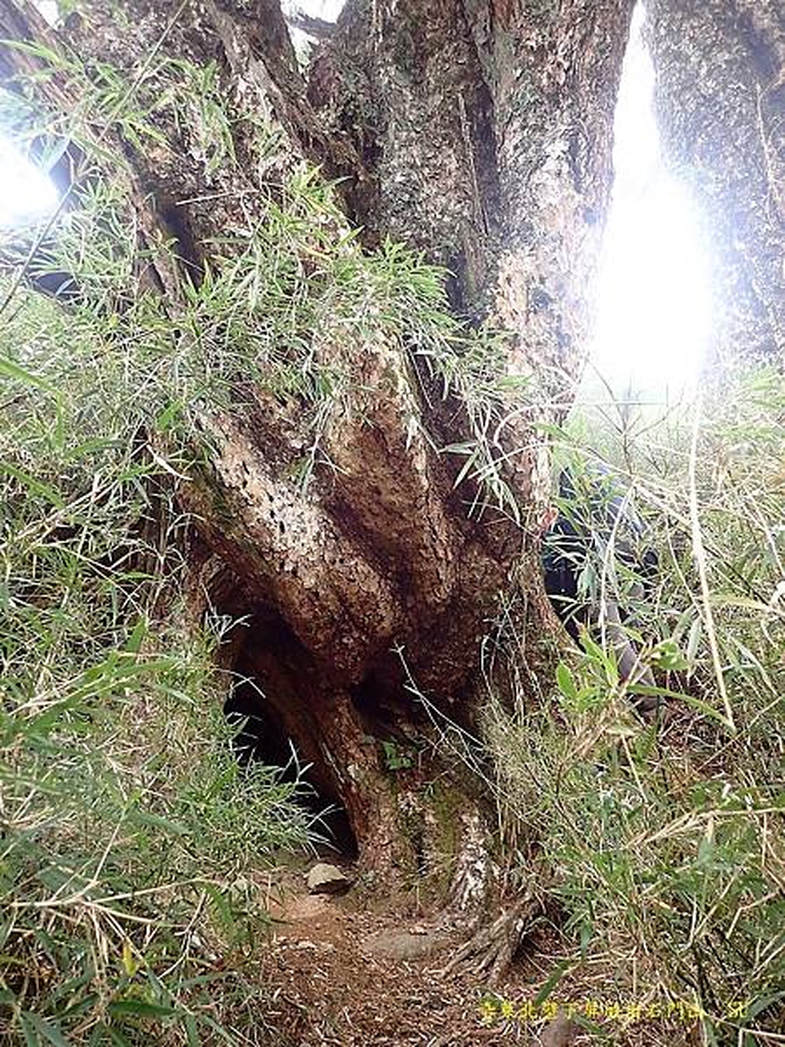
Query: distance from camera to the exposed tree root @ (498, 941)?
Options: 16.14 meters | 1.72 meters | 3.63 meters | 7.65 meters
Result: 3.63 meters
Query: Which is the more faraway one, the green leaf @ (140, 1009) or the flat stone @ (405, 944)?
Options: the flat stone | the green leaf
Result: the flat stone
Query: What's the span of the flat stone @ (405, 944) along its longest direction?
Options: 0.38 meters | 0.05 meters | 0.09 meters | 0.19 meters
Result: 0.38 meters
